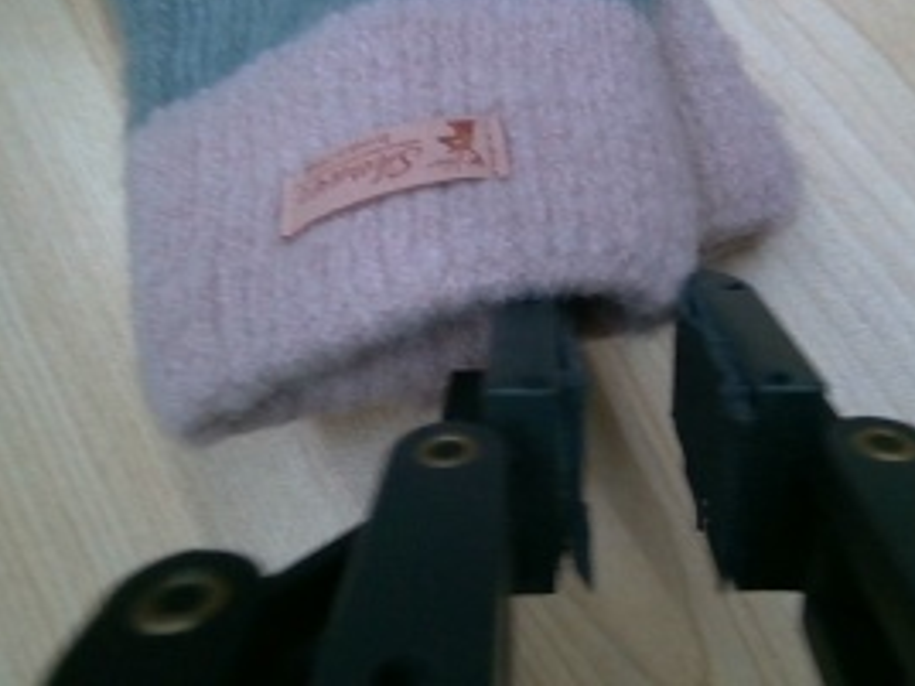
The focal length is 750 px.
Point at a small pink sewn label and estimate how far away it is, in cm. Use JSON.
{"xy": [394, 172], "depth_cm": 10.4}
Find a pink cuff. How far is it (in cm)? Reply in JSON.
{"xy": [431, 209], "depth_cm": 8.7}
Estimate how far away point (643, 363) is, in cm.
13.1
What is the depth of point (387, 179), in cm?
10.4
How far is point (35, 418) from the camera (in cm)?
12.9
